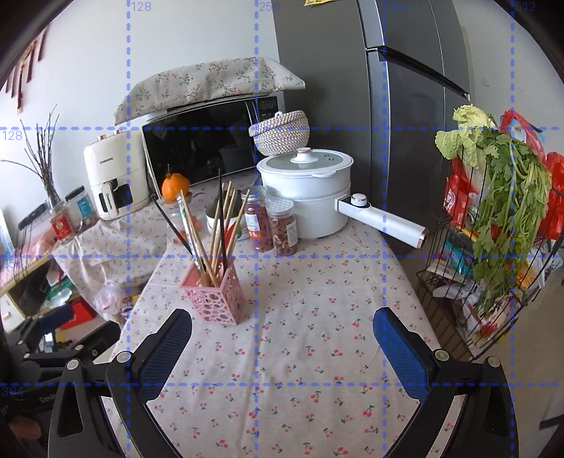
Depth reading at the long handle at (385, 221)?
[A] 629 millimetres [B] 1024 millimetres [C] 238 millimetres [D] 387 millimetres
D
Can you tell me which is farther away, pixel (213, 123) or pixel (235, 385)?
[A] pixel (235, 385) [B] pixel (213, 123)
B
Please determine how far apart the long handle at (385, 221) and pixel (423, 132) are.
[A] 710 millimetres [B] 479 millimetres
B
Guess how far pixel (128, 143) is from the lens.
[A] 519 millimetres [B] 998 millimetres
A
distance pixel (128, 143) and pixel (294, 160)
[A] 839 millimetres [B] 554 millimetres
B
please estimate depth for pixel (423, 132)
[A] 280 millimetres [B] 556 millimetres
B
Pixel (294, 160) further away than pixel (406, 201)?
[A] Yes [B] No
B
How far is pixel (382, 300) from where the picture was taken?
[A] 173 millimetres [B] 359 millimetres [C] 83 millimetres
B
